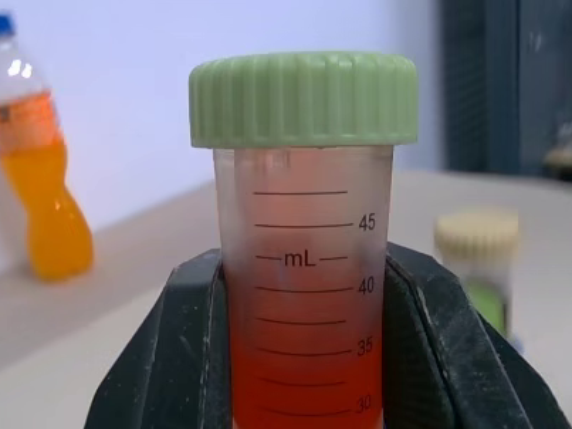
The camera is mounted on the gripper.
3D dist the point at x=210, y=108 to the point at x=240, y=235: 1.9 cm.
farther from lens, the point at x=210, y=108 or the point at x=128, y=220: The point at x=128, y=220.
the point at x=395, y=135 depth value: 7.3 cm.
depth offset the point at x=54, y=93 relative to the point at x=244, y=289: 49.1 cm.
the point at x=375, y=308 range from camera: 8.3 cm.
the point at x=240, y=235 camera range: 8.0 cm.
